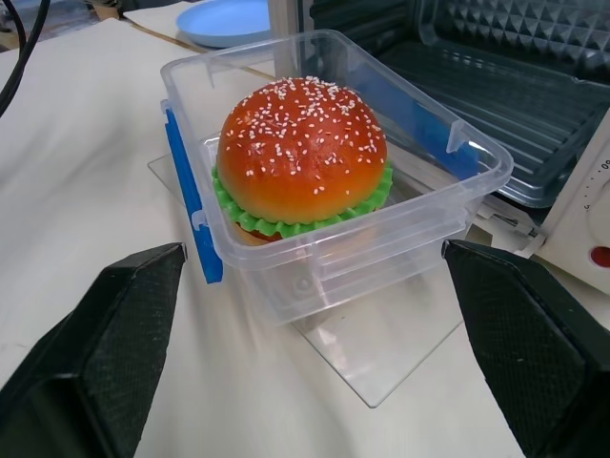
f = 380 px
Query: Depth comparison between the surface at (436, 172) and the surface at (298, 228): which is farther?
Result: The surface at (436, 172)
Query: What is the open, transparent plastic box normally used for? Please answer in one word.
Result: Storage
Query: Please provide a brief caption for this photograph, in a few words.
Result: A burger in a clear plastic container
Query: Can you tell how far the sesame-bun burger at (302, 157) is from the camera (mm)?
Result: 172 millimetres
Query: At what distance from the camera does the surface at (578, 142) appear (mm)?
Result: 257 millimetres
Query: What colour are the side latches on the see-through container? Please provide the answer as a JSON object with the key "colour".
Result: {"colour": "blue"}
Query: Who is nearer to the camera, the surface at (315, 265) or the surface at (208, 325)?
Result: The surface at (315, 265)
